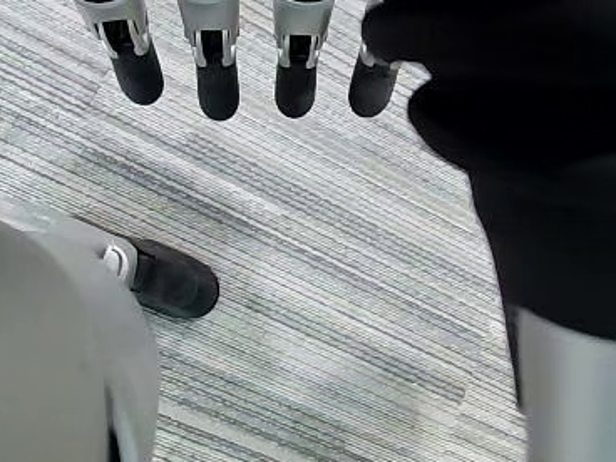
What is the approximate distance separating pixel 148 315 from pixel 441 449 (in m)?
0.358

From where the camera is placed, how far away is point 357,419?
0.581 metres

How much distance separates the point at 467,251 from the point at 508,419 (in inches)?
7.80

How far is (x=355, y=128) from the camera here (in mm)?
590

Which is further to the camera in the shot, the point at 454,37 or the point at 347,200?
the point at 347,200

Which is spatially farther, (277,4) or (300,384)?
(300,384)

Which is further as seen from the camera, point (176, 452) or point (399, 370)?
point (399, 370)

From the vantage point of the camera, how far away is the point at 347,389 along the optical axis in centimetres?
57.8

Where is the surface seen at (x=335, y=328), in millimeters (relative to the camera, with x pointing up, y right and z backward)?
(-106, 28, -576)

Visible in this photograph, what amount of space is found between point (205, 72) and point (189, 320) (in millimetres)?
387

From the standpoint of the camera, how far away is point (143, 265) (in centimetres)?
47.7

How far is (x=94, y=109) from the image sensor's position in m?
0.503

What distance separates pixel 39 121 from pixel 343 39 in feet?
1.105

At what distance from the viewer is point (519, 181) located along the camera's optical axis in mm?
60

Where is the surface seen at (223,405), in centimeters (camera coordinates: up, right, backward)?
(-17.9, -8.7, -53.4)

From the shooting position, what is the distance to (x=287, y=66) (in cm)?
18.1

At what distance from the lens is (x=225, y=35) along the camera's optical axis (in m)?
0.162

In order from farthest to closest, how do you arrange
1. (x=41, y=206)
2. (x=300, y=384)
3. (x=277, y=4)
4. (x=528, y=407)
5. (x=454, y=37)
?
(x=300, y=384), (x=41, y=206), (x=277, y=4), (x=528, y=407), (x=454, y=37)

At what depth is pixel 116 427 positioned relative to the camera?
0.160 m

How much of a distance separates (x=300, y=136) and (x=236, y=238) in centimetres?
13.2

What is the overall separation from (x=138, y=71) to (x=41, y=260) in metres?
0.067

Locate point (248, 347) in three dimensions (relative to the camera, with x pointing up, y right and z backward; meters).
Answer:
(-0.121, -0.063, -0.545)

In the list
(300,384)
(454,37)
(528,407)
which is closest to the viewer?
(454,37)
